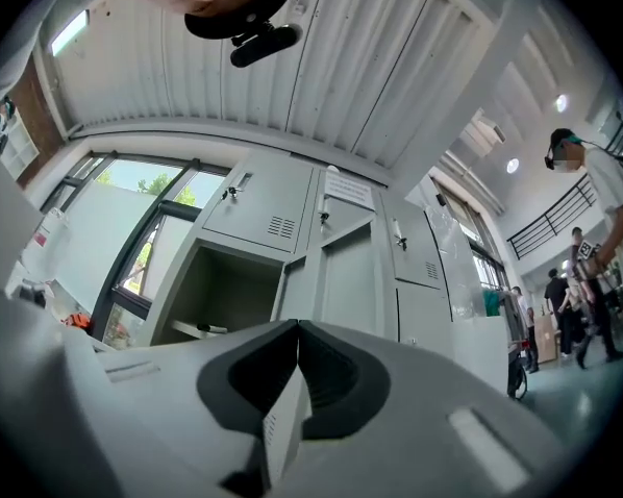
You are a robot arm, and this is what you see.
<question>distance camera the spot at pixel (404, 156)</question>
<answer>approximately 1383 millimetres</answer>
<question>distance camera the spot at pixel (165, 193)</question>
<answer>approximately 1042 millimetres</answer>
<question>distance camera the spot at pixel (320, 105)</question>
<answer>approximately 1137 millimetres</answer>
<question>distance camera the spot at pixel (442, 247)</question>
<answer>approximately 650 millimetres</answer>
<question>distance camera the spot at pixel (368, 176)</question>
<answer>approximately 1552 millimetres</answer>
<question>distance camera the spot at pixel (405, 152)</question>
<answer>approximately 1358 millimetres</answer>
